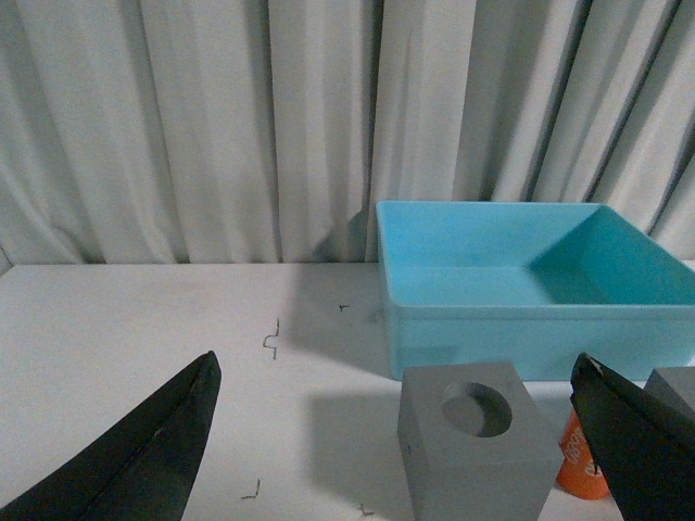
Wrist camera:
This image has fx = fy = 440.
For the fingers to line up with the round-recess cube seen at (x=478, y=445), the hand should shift 7.4 cm to the right.
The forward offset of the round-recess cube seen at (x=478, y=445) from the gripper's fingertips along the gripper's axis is 10.2 cm.
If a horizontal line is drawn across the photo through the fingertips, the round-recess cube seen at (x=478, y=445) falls below it.
